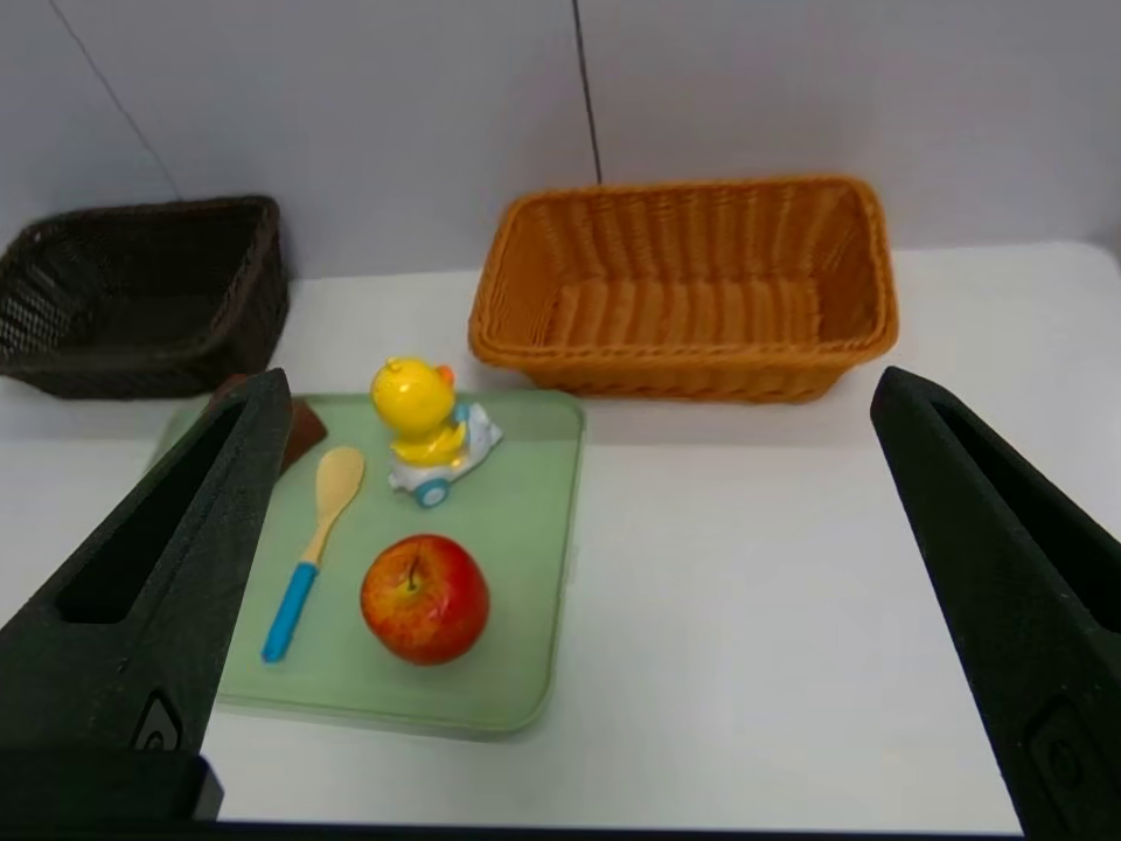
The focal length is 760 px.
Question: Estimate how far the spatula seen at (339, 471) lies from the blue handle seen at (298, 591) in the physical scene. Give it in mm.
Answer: 106 millimetres

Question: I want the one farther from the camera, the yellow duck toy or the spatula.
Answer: the spatula

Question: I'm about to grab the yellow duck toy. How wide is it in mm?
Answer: 51 millimetres

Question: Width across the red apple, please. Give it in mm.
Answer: 80 millimetres

